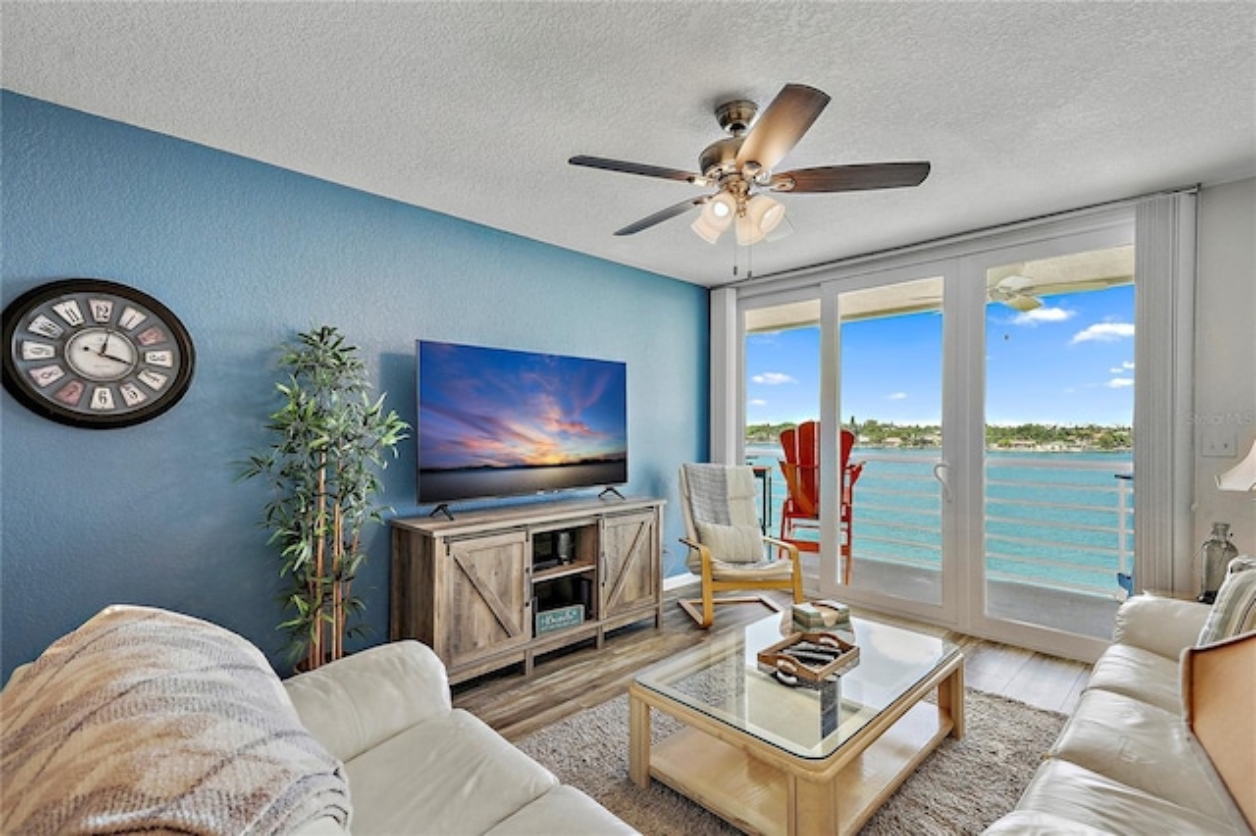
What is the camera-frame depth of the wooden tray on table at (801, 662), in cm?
209.6
